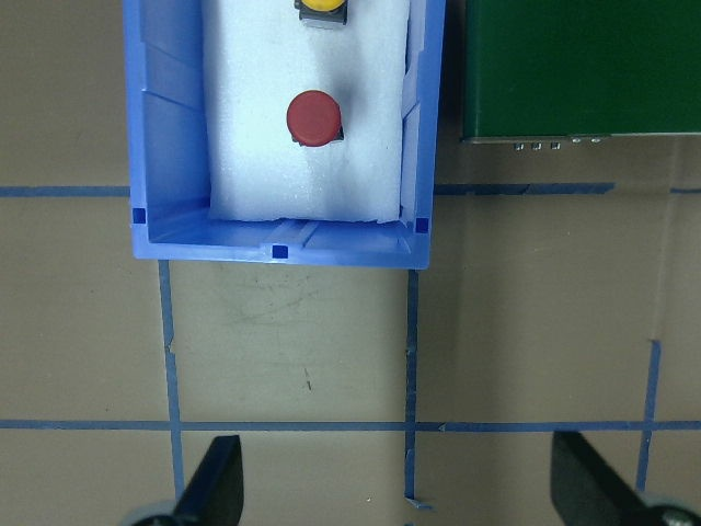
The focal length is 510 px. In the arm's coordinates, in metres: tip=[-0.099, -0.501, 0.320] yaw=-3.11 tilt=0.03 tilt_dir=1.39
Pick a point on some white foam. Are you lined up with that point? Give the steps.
White foam: pixel (264, 57)
Where the gripper would land: (371, 275)
Gap right in the picture ≈ -0.085 m
Gap up in the picture ≈ 0.190 m
Picture right, in the arm's axes = (cos(yaw), sin(yaw)) = (cos(-3.11), sin(-3.11)) = (-1.000, -0.032)
Picture up, in the arm's axes = (-sin(yaw), cos(yaw)) = (0.032, -1.000)
Move = gap right · picture right + gap up · picture up = -0.085 · (-1.000, -0.032) + 0.190 · (0.032, -1.000) = (0.091, -0.187) m
Goal = tip + move = (-0.099, -0.501) + (0.091, -0.187) = (-0.008, -0.688) m
Length of the move = √(0.091² + (-0.187)²) = 0.208 m
Lined up (within 0.02 m)? 0.208 ≥ 0.02, so no
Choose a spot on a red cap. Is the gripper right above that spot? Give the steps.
Red cap: pixel (312, 112)
Where the gripper would land: (371, 275)
Gap right in the picture ≈ -0.041 m
Gap up in the picture ≈ 0.134 m
Picture right, in the arm's axes = (cos(yaw), sin(yaw)) = (cos(-3.11), sin(-3.11)) = (-1.000, -0.032)
Picture up, in the arm's axes = (-sin(yaw), cos(yaw)) = (0.032, -1.000)
Move = gap right · picture right + gap up · picture up = -0.041 · (-1.000, -0.032) + 0.134 · (0.032, -1.000) = (0.045, -0.133) m
Goal = tip + move = (-0.099, -0.501) + (0.045, -0.133) = (-0.054, -0.634) m
Length of the move = √(0.045² + (-0.133)²) = 0.140 m
Lined up (within 0.02 m)? 0.140 ≥ 0.02, so no
